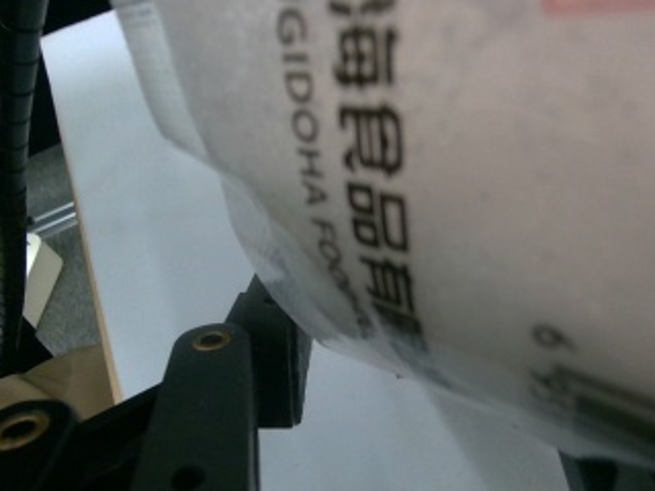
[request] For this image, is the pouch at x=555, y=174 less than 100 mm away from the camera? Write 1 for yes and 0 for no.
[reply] 1
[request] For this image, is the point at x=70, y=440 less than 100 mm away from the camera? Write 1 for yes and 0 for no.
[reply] 1
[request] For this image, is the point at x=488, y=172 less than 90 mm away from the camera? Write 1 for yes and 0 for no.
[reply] 1
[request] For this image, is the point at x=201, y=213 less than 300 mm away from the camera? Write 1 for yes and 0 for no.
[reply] 1
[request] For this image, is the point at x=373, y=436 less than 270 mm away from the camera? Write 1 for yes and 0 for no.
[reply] 1
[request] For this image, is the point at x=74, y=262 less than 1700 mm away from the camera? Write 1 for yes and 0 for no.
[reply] 1
